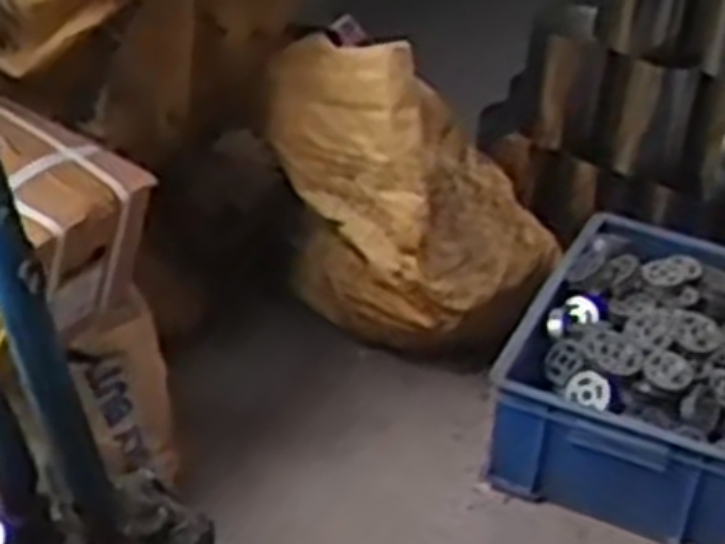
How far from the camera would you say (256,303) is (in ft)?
5.220

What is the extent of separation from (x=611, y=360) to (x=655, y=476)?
0.142 m

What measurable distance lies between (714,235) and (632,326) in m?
0.280

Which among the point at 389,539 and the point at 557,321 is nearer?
the point at 389,539

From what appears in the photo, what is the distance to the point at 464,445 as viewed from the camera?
1465 millimetres

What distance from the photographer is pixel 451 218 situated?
5.209 feet

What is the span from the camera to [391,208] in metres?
1.379

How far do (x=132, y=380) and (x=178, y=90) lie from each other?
1.069 ft

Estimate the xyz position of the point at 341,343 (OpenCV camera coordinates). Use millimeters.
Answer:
(-26, 90, 1593)

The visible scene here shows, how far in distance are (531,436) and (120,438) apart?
1.412 ft

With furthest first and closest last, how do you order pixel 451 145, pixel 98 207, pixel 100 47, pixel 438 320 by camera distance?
1. pixel 451 145
2. pixel 438 320
3. pixel 100 47
4. pixel 98 207

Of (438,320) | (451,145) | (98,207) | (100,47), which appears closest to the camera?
(98,207)

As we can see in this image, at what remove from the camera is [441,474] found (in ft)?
4.647

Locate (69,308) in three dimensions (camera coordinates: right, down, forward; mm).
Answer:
(-271, 34, 1185)

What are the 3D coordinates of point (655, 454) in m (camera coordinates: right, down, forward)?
(0.303, 0.189, 1.279)

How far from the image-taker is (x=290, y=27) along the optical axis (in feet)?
4.595

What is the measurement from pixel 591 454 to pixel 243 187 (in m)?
0.563

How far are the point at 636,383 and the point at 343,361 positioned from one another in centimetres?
38.6

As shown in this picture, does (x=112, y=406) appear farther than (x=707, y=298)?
No

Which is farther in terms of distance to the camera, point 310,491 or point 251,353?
point 251,353

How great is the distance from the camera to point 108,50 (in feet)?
4.303

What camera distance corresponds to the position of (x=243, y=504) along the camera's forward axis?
1340 mm

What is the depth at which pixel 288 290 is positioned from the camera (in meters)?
1.623
